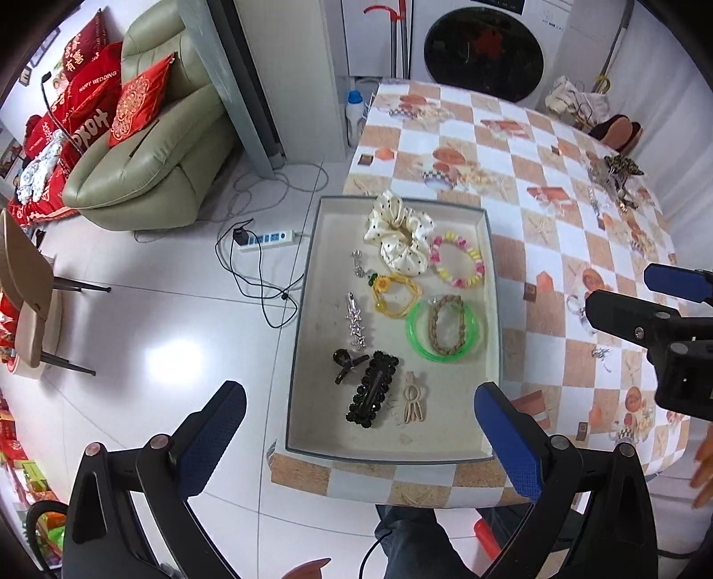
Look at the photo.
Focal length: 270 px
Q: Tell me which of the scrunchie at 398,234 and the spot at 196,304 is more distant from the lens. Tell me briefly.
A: The spot at 196,304 is farther.
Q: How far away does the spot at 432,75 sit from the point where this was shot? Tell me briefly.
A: Its depth is about 803 millimetres.
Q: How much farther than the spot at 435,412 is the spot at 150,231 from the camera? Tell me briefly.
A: Approximately 796 millimetres.
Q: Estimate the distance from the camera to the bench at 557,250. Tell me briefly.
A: I'd say 323 millimetres.
